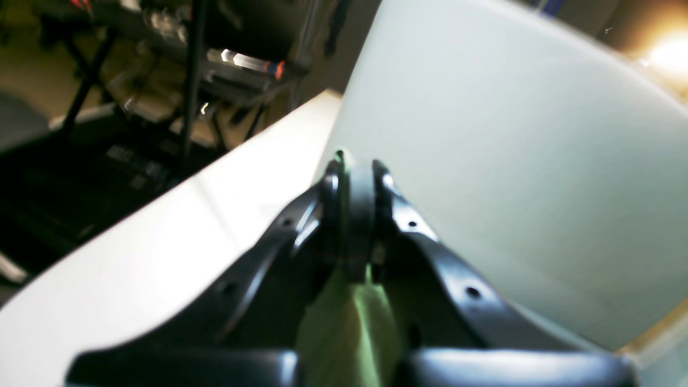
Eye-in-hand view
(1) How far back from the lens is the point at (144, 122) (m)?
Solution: 1.095 meters
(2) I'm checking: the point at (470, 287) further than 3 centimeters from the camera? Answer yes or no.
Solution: yes
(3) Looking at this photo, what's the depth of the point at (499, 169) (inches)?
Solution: 19.5 inches
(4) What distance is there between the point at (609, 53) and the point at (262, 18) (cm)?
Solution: 99.9 centimeters
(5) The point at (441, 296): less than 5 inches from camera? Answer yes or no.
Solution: yes
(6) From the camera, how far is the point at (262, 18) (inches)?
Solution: 39.8 inches
